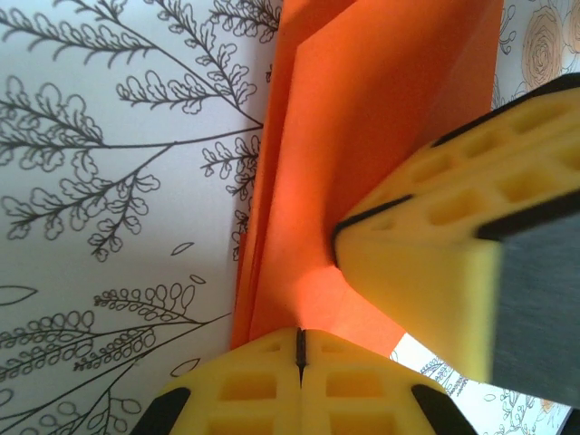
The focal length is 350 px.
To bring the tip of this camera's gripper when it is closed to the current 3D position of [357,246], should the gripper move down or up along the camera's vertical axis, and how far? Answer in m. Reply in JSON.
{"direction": "up", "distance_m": 0.028}

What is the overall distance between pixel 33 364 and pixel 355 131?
0.08 m

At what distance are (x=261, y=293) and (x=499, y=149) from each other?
62mm

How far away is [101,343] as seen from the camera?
2.65 inches

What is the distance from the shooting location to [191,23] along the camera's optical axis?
68mm

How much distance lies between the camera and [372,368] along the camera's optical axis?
70mm

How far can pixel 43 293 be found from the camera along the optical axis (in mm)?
61

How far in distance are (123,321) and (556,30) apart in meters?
0.20

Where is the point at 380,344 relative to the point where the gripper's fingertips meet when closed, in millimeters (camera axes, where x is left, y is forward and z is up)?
(-26, 20, -7)

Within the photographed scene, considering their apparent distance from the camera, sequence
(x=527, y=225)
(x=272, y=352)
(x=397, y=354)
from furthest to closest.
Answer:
(x=397, y=354), (x=272, y=352), (x=527, y=225)

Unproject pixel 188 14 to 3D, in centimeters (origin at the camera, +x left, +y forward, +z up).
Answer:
(2.0, 6.7, 3.9)

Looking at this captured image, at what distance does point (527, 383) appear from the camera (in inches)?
2.68

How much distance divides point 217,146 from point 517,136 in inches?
2.58

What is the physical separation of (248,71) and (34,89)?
0.04m

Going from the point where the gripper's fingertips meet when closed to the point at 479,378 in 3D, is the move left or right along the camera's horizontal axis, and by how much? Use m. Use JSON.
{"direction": "right", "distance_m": 0.036}

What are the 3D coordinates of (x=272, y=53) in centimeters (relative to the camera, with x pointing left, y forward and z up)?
(0.5, 7.9, 3.7)

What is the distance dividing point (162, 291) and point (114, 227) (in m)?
0.02

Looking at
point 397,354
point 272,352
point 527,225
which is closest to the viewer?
point 527,225

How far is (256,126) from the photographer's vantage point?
0.259ft

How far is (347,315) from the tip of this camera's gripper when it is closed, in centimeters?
1.7

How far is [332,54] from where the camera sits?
7.7cm

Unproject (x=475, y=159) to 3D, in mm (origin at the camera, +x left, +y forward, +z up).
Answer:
(-41, 79, 13)

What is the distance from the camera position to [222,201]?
77 millimetres

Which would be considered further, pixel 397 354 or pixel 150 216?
pixel 397 354

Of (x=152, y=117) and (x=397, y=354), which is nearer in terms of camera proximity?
(x=152, y=117)

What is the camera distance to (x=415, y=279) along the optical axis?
0.07m
